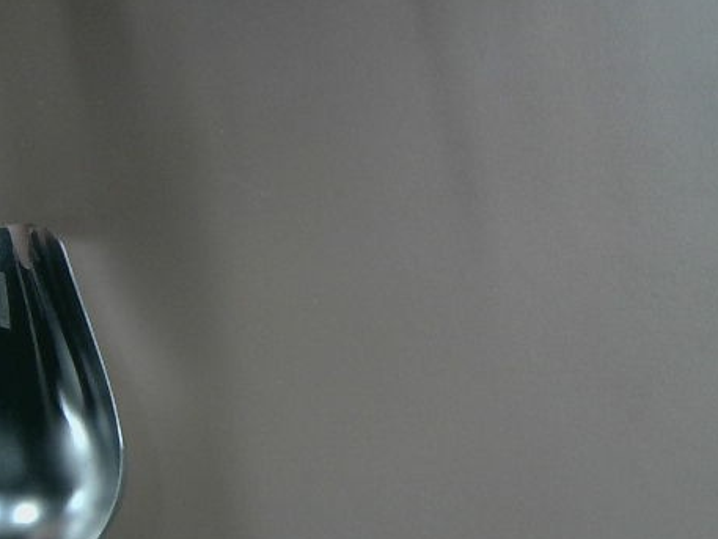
Prompt: Distance of pixel (211, 88) from the lens? Roughly is fine.
Response: 32 centimetres

Prompt: For the log: distance between pixel (38, 47) and pixel (211, 88)? Roughly is fine.
Response: 8 centimetres

Prompt: Can you tell how far pixel (38, 47) is from the camera? Roughly is fine.
Response: 32 centimetres

Prompt: the depth at pixel (666, 35)? Roughly is fine.
Response: 33 centimetres

